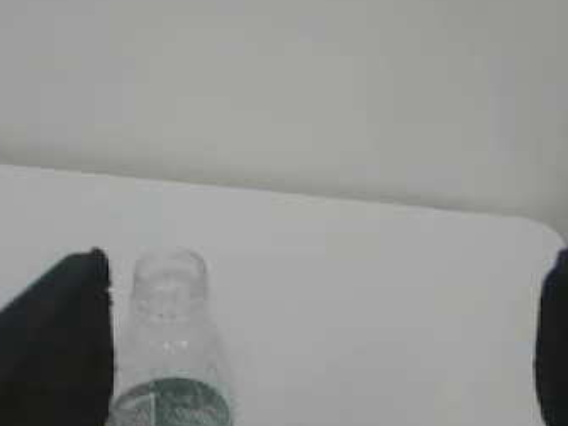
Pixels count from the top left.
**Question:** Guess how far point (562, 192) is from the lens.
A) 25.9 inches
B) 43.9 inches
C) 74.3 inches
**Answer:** A

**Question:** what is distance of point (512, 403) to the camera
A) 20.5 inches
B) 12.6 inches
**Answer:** A

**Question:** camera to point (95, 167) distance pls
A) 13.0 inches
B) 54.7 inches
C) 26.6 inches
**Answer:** C

